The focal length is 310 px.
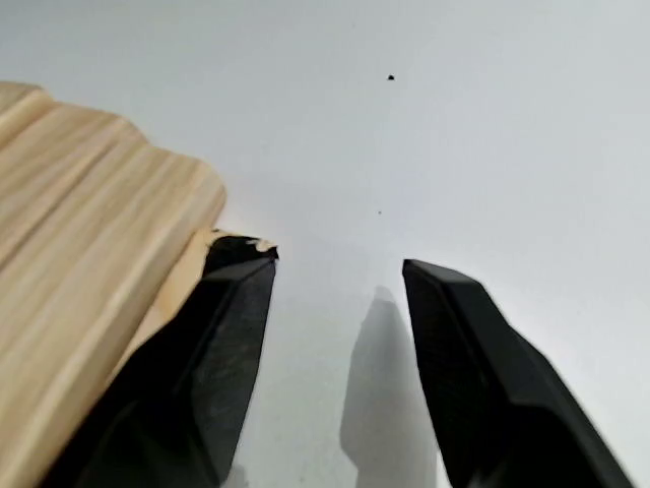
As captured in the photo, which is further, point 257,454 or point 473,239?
point 473,239

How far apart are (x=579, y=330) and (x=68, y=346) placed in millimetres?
151

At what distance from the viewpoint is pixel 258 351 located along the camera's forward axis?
0.087 m

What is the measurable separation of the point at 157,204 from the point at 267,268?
49 millimetres

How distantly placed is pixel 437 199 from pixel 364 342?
6.6 centimetres

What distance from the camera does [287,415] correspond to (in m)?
0.088

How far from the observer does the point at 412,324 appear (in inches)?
3.70

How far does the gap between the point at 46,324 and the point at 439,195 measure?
0.444 feet

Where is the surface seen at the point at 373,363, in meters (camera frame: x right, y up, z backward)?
(0.013, -0.033, -0.096)

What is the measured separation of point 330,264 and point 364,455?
0.191 feet

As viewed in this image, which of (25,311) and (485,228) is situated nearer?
(25,311)

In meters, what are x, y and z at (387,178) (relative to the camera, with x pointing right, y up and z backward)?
(0.024, 0.034, -0.131)

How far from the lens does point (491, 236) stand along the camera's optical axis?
118 millimetres

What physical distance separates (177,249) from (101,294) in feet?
0.083

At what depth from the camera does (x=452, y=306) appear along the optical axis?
0.217 ft

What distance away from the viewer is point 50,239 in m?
0.096

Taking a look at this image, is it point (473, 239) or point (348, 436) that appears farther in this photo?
point (473, 239)

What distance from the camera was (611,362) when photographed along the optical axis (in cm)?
9.7

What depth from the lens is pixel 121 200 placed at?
106 millimetres

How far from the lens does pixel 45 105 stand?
0.118 m

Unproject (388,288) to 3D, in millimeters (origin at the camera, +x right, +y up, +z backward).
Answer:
(20, -11, -108)
